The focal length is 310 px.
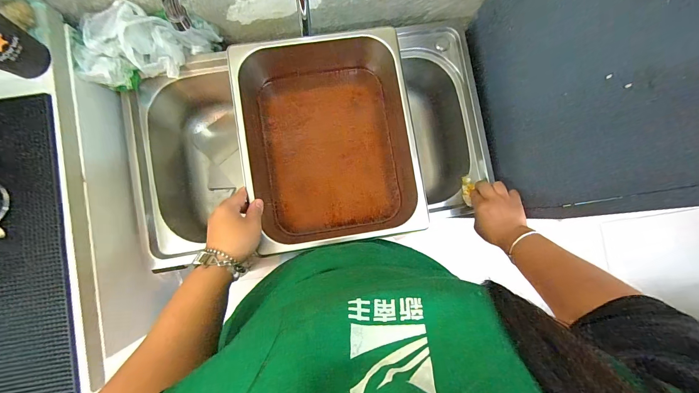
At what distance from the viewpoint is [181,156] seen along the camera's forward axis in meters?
0.697

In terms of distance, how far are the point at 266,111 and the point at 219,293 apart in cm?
33.0

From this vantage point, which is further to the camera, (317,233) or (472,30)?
(472,30)

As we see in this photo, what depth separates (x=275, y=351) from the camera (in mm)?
170

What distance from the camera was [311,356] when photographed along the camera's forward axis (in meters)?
0.165

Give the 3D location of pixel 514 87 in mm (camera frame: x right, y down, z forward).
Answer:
(303, -200, 570)

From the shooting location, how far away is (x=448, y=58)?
2.088ft

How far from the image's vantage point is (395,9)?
2.110 ft

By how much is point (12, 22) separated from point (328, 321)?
0.623 meters

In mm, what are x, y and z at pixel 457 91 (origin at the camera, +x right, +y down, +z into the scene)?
(223, -216, 638)

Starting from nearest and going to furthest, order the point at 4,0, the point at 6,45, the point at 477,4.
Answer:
the point at 6,45, the point at 4,0, the point at 477,4

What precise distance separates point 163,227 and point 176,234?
0.026m

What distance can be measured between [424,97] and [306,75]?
31.8 centimetres

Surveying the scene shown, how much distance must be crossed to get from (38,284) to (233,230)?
2.248 ft

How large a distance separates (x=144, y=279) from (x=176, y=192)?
18.1 centimetres

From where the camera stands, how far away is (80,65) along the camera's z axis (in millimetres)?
519

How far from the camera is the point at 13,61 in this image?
43.2 centimetres

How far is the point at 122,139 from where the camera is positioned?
0.585 metres

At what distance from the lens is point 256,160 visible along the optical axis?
0.539 meters

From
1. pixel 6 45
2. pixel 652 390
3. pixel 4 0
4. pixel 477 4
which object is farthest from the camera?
pixel 477 4

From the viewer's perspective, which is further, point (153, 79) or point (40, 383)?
point (40, 383)

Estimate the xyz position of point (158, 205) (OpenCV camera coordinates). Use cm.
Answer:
(-36.6, 1.7, 59.0)
